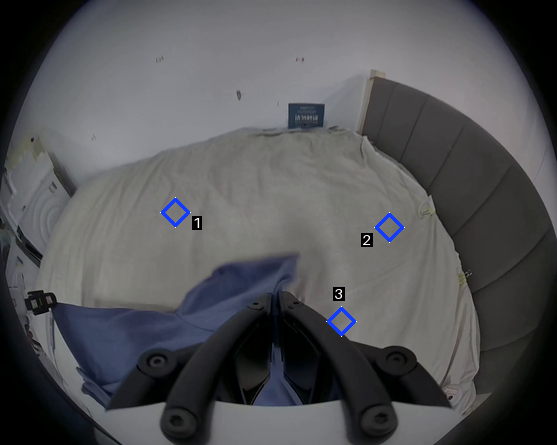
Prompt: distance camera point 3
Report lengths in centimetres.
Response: Around 21.8 cm

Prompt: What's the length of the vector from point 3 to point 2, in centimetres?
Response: Around 22.4 cm

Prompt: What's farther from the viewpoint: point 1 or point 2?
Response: Point 1

